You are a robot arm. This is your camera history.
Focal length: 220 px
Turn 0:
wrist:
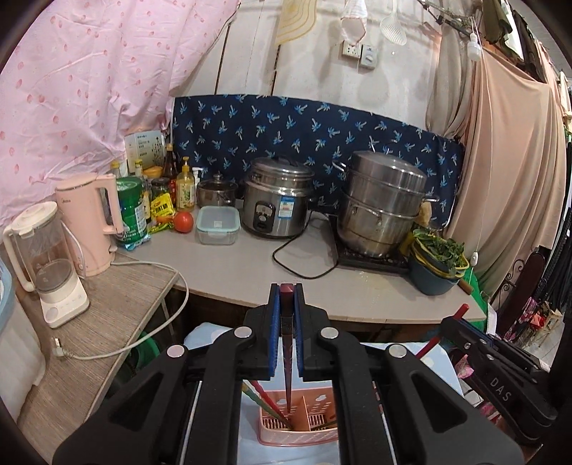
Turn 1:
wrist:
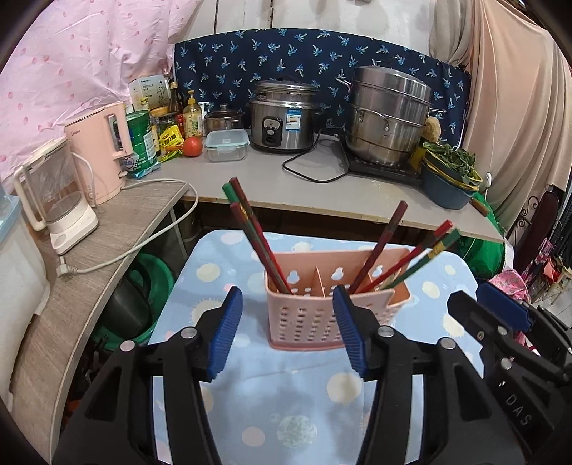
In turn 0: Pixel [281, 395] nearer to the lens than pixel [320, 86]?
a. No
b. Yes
b
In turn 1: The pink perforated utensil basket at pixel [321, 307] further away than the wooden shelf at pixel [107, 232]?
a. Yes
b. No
b
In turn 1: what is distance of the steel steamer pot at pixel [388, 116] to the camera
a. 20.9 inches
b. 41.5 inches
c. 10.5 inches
a
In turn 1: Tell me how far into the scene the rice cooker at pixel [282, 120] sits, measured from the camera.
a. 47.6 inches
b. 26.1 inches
b
